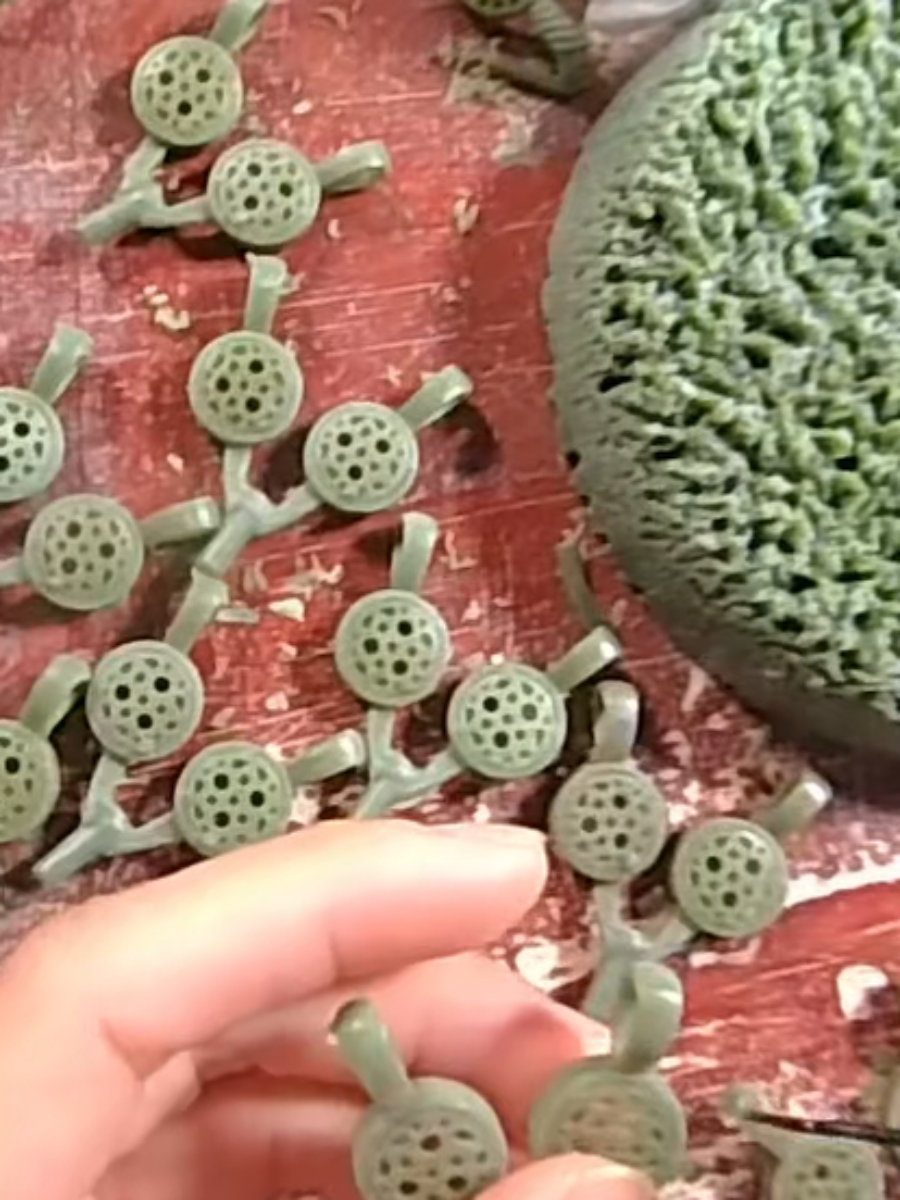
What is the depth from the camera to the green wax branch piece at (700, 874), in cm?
15.5
